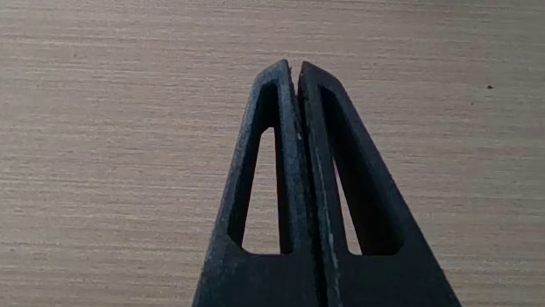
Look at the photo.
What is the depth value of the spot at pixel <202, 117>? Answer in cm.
26.7 cm
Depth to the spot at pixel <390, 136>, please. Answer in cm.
27.0 cm
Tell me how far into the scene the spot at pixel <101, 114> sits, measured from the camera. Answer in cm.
26.4 cm
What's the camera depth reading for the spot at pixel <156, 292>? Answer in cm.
23.2 cm
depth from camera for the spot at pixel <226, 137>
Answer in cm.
26.4 cm
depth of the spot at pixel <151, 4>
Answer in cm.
29.4 cm
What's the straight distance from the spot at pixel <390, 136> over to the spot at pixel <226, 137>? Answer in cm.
7.7 cm
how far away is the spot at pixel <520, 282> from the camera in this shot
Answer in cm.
24.5 cm
